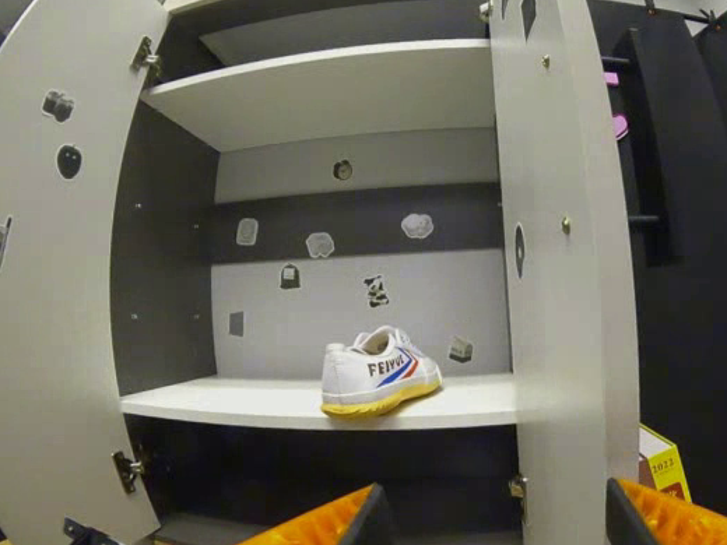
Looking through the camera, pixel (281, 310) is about 74.5 centimetres away.
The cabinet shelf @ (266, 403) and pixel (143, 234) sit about 31.3 centimetres from each other.
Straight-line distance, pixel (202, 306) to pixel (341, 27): 56.6 centimetres.
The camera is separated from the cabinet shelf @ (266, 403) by 50.5 centimetres.
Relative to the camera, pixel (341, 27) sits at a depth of 64.0 centimetres.
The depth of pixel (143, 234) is 58.3 centimetres.
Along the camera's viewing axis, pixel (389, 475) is 65.1 centimetres out.
